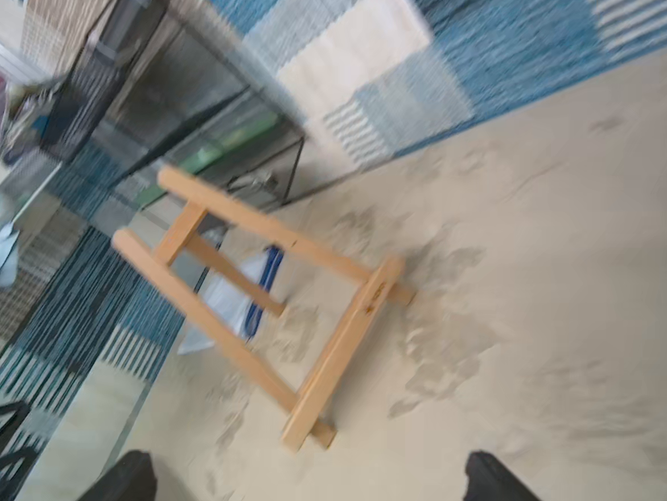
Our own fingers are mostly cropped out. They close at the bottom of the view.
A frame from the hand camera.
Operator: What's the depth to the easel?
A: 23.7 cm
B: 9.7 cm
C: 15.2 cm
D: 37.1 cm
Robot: D: 37.1 cm
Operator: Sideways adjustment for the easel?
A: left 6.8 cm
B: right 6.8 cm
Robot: B: right 6.8 cm
